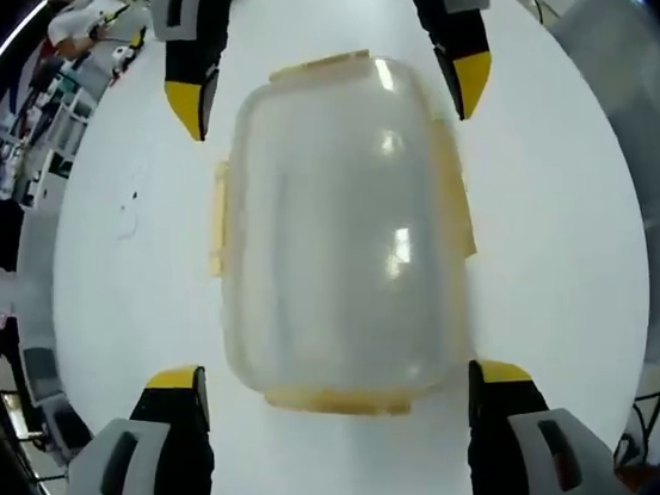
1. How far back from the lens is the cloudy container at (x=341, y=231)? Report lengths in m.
About 0.173 m.
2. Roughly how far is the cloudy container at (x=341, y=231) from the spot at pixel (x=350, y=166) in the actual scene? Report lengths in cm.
Looks like 5.0 cm.
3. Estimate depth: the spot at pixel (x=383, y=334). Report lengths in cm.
15.4 cm.
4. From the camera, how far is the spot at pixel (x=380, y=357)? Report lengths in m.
The depth is 0.152 m.
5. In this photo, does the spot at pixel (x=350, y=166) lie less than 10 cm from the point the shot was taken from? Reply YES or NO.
NO
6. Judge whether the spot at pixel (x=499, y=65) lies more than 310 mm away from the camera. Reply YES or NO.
NO
